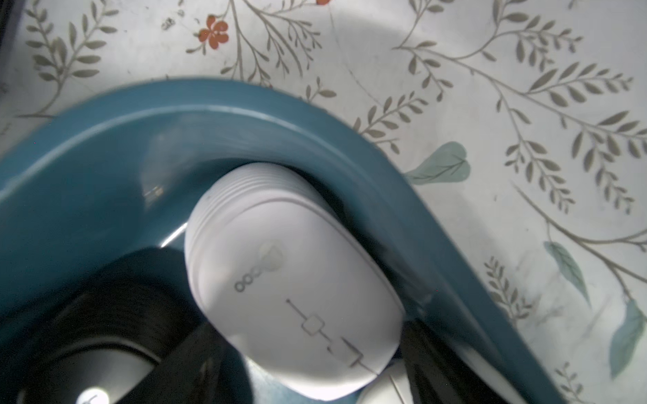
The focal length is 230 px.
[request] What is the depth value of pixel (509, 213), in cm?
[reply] 11.5 centimeters
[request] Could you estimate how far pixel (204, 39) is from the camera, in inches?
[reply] 3.9 inches
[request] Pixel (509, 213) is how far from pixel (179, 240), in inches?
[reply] 6.2 inches
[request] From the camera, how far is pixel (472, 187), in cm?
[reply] 11.3 centimeters
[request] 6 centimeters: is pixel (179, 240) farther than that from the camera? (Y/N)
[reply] Y
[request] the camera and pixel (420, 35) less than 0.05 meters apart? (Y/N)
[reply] N
